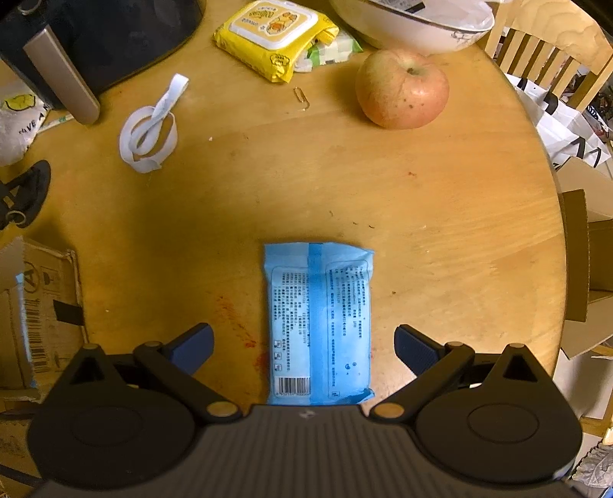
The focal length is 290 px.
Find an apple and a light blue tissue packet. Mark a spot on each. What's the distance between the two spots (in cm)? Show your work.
Apple: pixel (402, 88), depth ≈ 17.0 cm
Light blue tissue packet: pixel (320, 326), depth ≈ 19.1 cm
Difference across the image ≈ 17.8 cm
Depth difference = 19.1 − 17.0 = 2.1 cm
Distance = √(difference across the image² + depth difference²) = √(17.8² + 2.1²) = 17.9 cm
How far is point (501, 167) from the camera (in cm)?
22.9
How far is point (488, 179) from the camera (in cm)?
22.6
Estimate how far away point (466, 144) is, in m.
0.232
